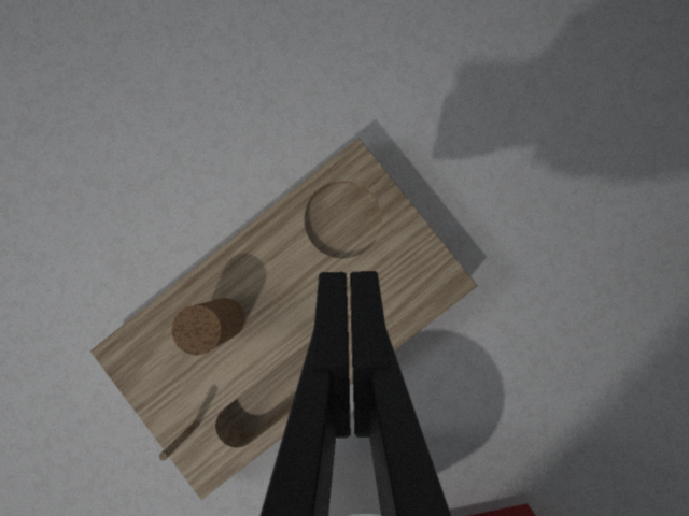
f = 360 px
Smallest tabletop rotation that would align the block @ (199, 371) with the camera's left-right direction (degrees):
38°
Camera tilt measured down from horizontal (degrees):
88°
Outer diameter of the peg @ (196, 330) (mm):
25mm
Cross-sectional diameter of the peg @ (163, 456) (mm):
4mm
